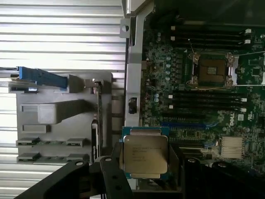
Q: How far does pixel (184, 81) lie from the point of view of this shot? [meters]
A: 0.343 m
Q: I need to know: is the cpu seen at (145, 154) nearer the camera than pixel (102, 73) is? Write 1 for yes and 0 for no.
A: 1
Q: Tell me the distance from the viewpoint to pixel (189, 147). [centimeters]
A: 35.0 cm
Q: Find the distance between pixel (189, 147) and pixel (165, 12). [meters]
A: 0.274 m
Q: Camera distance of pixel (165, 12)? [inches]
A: 11.7 in
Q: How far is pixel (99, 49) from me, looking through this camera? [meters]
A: 0.361 m
